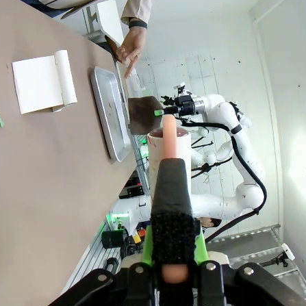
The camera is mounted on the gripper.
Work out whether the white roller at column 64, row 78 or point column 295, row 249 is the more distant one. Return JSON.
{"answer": "point column 295, row 249"}

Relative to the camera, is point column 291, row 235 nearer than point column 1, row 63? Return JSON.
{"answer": false}

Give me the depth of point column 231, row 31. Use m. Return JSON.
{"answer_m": 3.54}

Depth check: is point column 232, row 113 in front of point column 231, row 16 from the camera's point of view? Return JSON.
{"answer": true}

